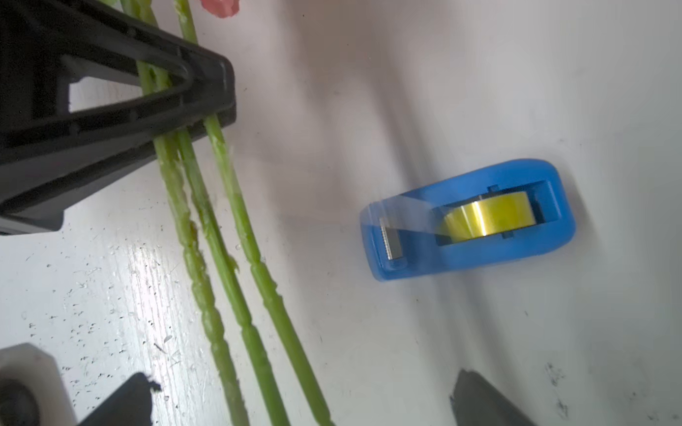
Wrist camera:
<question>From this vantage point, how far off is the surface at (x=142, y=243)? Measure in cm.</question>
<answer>~24.1 centimeters</answer>
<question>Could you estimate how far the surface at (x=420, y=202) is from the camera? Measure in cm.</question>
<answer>~22.0 centimeters</answer>
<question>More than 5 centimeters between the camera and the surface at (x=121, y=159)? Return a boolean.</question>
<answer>True</answer>
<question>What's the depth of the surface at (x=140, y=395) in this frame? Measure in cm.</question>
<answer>~8.4 centimeters</answer>
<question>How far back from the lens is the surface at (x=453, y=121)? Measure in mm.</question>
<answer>~265 millimeters</answer>
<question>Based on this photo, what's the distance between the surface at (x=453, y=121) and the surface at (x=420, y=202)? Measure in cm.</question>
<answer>~8.3 centimeters</answer>
